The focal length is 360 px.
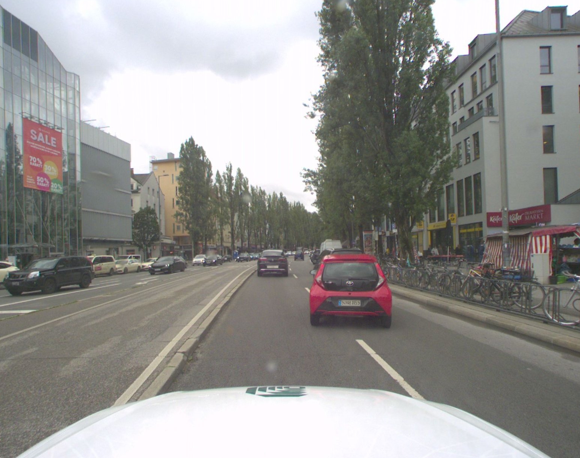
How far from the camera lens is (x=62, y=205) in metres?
38.7

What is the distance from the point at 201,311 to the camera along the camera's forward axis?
27.7 feet

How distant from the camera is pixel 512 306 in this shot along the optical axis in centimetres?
821

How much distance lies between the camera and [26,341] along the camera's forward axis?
5.83 meters

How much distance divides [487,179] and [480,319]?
28.0 m

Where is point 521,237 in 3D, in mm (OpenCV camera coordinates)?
(10053, 418, 16470)

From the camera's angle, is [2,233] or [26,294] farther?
[2,233]

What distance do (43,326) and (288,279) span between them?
1342 cm

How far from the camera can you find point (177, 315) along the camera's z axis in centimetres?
808

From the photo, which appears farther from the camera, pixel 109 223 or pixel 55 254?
pixel 109 223

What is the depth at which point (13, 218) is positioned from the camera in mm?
32764

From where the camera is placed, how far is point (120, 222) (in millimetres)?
57298

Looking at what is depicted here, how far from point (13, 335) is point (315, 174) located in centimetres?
2586

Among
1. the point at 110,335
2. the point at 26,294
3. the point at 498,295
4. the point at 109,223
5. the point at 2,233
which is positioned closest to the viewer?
the point at 110,335

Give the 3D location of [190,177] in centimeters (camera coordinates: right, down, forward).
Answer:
(-2042, -1018, 7378)

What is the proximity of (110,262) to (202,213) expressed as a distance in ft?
137

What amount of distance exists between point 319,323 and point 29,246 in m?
34.8

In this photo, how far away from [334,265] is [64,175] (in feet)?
137

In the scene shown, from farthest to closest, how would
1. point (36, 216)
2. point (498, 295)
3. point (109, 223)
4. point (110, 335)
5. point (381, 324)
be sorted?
point (109, 223) → point (36, 216) → point (498, 295) → point (381, 324) → point (110, 335)

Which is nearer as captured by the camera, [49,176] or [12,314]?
[12,314]

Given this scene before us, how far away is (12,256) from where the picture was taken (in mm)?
32494

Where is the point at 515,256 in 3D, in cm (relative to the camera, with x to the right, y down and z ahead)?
(999, 124, 1678)

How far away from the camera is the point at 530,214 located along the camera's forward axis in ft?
95.8
